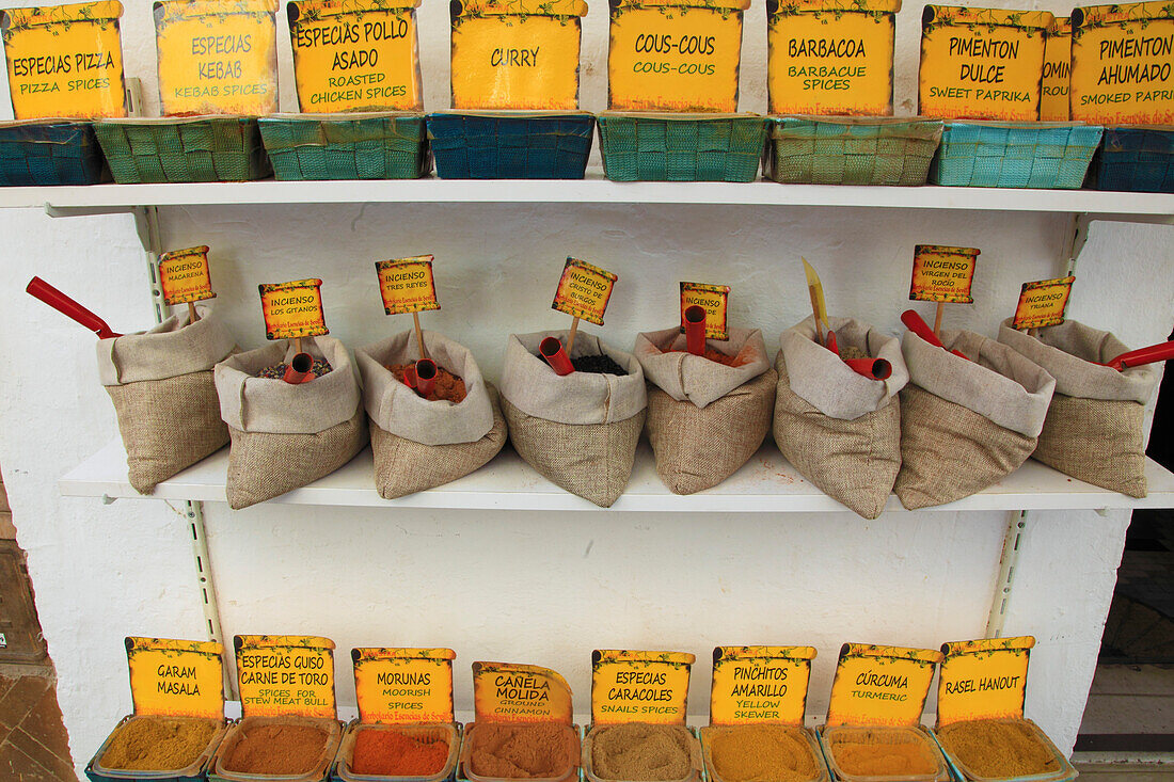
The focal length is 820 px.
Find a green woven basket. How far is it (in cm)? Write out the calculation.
Position in the image: (184, 149)
Edge pixels: (98, 142), (263, 152)
Size in the image = sqrt((263 - 98)^2 + (152 - 142)^2) = 165 px
True size: about 17.3 cm
Depth = focal length * true size / size in the image = 820 * 17.3 / 165 = 86.0 cm
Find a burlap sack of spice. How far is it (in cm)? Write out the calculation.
Position in the image: (841, 412)
Edge pixels: (810, 318), (861, 515)
Size in the image = sqrt((861 - 810)^2 + (515 - 318)^2) = 203 px
True size: about 22.7 cm
Depth = focal length * true size / size in the image = 820 * 22.7 / 203 = 91.7 cm
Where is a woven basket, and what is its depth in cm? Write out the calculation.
Position in the image: (850, 149)
Edge pixels: (767, 149), (937, 147)
Size in the image = sqrt((937 - 767)^2 + (149 - 147)^2) = 170 px
True size: about 17.1 cm
Depth = focal length * true size / size in the image = 820 * 17.1 / 170 = 82.5 cm
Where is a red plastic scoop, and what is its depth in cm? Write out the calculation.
Position in the image: (69, 307)
Edge pixels: (28, 281), (120, 336)
Size in the image = sqrt((120 - 28)^2 + (336 - 281)^2) = 107 px
True size: about 12.3 cm
Depth = focal length * true size / size in the image = 820 * 12.3 / 107 = 94.3 cm
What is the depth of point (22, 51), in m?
0.902
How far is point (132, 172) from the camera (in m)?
0.877
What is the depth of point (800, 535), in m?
1.198
